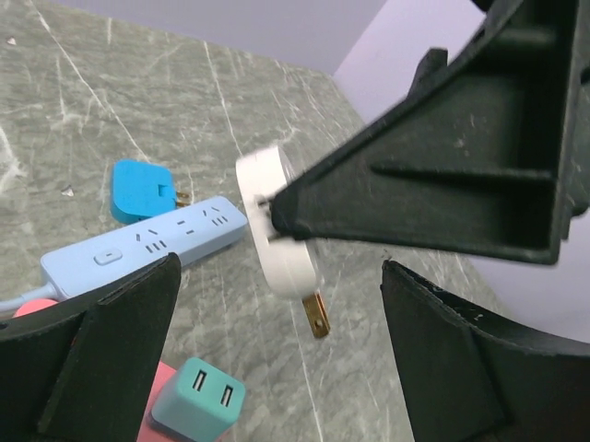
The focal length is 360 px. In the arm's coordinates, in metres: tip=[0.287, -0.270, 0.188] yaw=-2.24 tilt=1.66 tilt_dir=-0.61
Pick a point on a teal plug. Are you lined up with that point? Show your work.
Teal plug: pixel (196, 401)
Where the gripper would land if lowered straight down: (279, 266)
Gap right in the image ~ 0.008 m (measured in the arm's xy plane; from this camera angle, the point appears left of the landing spot)
Gap up in the image ~ -0.024 m
Image right, in the arm's axes = (cos(yaw), sin(yaw)) = (cos(-2.24), sin(-2.24)) = (-0.620, -0.784)
Image up, in the arm's axes = (-sin(yaw), cos(yaw)) = (0.784, -0.620)
Move = gap right * image right + gap up * image up = 0.008 * (-0.620, -0.784) + (-0.024) * (0.784, -0.620) = (-0.024, 0.009) m
New position = tip + move = (0.287, -0.270) + (-0.024, 0.009) = (0.263, -0.261) m
Distance to move = sqrt((-0.024)**2 + 0.009**2) = 0.026 m
Lined up (within 0.02 m)? 0.026 >= 0.02, so no
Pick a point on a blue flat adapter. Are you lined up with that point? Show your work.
Blue flat adapter: pixel (138, 191)
Where the gripper would land if lowered straight down: (279, 266)
Gap right in the image ~ -0.066 m
Gap up in the image ~ 0.158 m
Image right, in the arm's axes = (cos(yaw), sin(yaw)) = (cos(-2.24), sin(-2.24)) = (-0.620, -0.784)
Image up, in the arm's axes = (-sin(yaw), cos(yaw)) = (0.784, -0.620)
Move = gap right * image right + gap up * image up = -0.066 * (-0.620, -0.784) + 0.158 * (0.784, -0.620) = (0.165, -0.046) m
New position = tip + move = (0.287, -0.270) + (0.165, -0.046) = (0.452, -0.316) m
Distance to move = sqrt(0.165**2 + (-0.046)**2) = 0.171 m
Lined up (within 0.02 m)? 0.171 >= 0.02, so no
